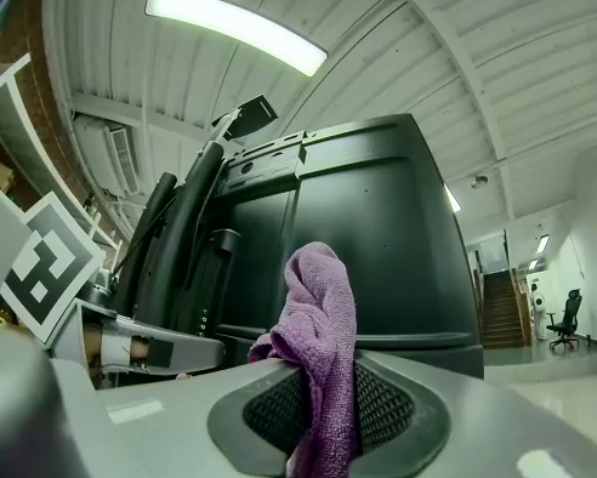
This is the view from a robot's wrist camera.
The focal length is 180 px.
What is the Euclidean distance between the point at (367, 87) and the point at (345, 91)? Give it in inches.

As the crow flies, the point at (367, 87) to the point at (345, 91) is 7.3 inches.

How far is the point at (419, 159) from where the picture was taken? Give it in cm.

In this image, the depth of the point at (419, 159) is roughly 29.4 centimetres.

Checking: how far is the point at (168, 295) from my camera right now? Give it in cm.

The distance between the lens and the point at (168, 295) is 27.4 centimetres.

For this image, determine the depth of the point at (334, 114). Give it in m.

The distance between the lens and the point at (334, 114) is 1.531 metres.

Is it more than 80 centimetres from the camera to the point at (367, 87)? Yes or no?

Yes

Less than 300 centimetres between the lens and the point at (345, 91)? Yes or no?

Yes

